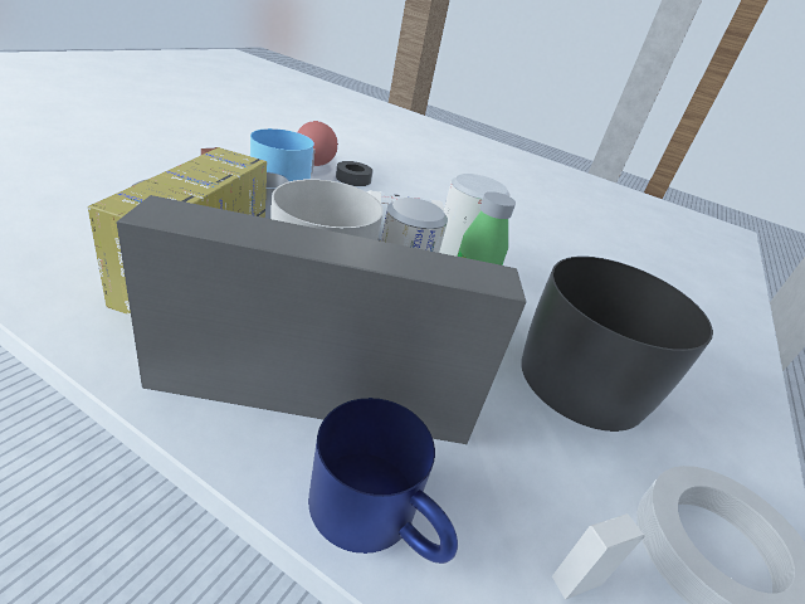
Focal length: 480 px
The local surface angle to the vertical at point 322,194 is 0°.
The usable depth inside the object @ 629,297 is 0.098 m.
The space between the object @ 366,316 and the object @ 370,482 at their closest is 0.026 m.
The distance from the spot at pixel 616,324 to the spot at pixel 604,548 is 0.287 m.
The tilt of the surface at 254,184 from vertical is 0°.
